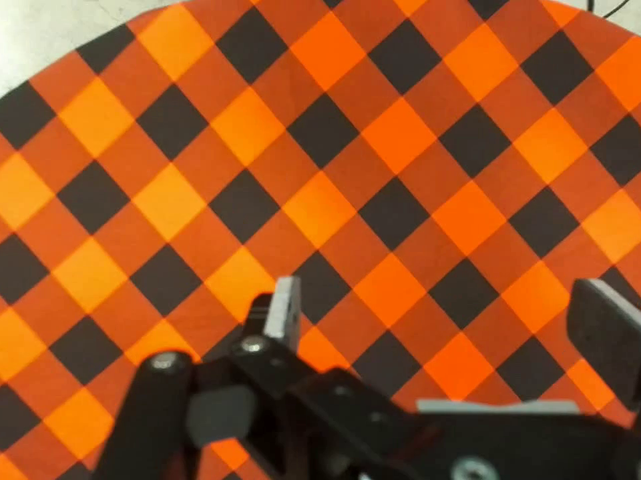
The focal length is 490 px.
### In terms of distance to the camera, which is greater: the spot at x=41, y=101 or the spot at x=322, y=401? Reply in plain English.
Of the pair the spot at x=41, y=101 and the spot at x=322, y=401, the one farther out is the spot at x=41, y=101.

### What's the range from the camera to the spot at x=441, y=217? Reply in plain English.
Measured from the camera, the spot at x=441, y=217 is 38.1 cm away.

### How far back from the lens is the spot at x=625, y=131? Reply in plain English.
The spot at x=625, y=131 is at a depth of 37.2 cm.

